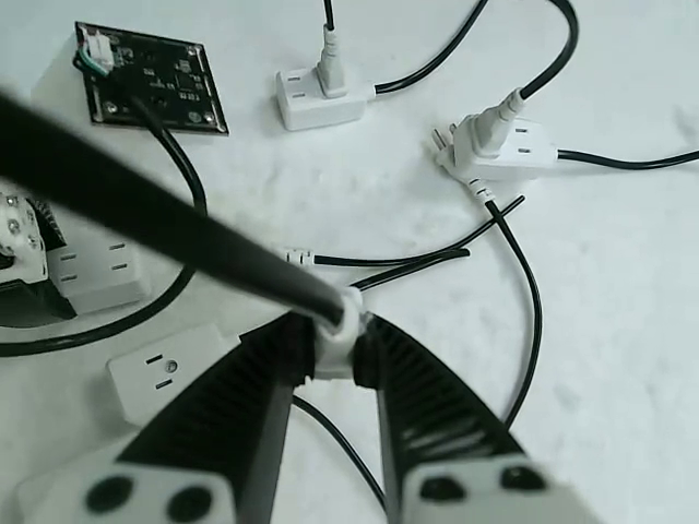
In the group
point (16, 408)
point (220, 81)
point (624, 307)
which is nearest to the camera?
point (16, 408)

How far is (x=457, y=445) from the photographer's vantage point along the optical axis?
0.09 meters

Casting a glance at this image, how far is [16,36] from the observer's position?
30.4 centimetres

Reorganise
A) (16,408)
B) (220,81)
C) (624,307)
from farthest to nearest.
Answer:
1. (220,81)
2. (624,307)
3. (16,408)

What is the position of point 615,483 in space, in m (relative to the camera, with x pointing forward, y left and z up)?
(0.232, -0.120, -0.104)

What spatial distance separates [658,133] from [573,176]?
0.230 feet

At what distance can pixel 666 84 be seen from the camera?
12.98 inches

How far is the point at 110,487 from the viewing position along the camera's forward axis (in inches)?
2.82

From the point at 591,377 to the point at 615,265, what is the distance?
67 millimetres

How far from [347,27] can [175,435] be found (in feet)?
1.00

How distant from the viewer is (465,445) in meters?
0.09

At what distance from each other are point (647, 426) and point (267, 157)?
244 mm

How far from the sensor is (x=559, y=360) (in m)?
0.25

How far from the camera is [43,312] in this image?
7.83 inches

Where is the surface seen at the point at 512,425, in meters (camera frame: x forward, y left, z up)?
(0.238, -0.074, -0.078)

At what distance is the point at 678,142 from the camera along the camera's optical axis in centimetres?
31.2

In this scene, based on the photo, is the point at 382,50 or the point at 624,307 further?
the point at 382,50

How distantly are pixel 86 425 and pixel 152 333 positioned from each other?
0.05 meters

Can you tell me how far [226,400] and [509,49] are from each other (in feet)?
1.03

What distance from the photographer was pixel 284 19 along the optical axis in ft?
1.07

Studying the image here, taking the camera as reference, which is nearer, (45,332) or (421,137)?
(45,332)

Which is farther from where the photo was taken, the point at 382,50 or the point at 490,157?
the point at 382,50

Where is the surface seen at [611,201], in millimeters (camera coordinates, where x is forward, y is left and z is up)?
(292, -148, 36)
